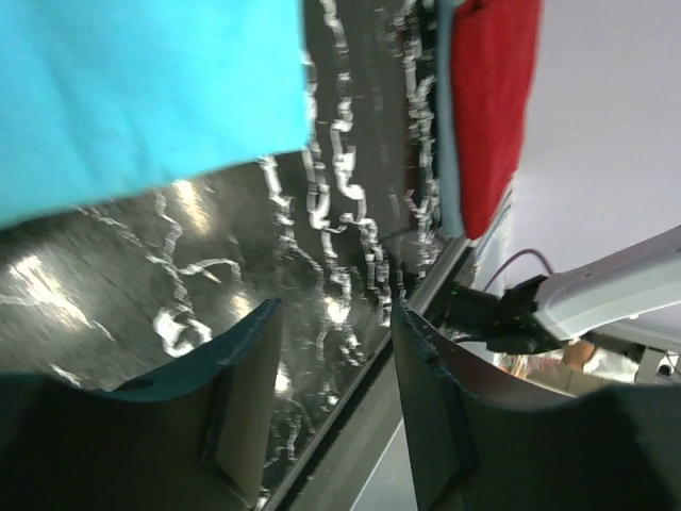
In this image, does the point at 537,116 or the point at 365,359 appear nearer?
the point at 365,359

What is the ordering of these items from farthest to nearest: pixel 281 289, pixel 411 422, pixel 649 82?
pixel 649 82, pixel 281 289, pixel 411 422

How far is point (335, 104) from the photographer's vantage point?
0.941ft

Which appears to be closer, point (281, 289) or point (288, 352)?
point (281, 289)

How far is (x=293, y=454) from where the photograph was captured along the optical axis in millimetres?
345

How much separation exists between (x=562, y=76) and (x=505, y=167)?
0.200 m

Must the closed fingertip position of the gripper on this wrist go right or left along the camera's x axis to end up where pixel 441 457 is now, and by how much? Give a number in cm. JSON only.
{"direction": "right", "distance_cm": 2.1}

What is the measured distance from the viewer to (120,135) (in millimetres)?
161

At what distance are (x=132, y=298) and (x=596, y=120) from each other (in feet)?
2.182

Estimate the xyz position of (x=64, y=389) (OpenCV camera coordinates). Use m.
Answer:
(-0.027, 0.012, 0.039)

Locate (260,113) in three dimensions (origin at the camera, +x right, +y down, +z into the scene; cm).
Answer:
(-4.2, -7.6, 21.4)

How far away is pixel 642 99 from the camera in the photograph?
1.835ft

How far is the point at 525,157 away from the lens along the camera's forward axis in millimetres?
700

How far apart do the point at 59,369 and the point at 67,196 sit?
76 millimetres

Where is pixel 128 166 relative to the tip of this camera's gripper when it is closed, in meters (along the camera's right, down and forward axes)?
(-0.085, -0.057, 0.018)

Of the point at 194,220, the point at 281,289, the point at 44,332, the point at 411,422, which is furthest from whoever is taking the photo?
the point at 281,289

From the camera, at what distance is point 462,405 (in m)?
0.067

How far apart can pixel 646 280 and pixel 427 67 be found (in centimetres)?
27.5

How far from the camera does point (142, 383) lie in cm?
7.5

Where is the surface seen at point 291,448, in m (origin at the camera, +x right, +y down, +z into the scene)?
(-0.042, 0.156, 0.340)

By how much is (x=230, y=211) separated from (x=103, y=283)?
7.6 centimetres

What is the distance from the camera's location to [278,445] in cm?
32.2

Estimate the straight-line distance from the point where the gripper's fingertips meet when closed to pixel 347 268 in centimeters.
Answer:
20.1

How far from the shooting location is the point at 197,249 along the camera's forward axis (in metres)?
0.219

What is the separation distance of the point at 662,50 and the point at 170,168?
62.5cm

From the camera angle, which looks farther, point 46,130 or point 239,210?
point 239,210

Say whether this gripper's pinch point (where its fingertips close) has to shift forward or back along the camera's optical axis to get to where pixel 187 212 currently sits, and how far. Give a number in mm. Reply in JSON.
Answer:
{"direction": "forward", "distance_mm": 60}
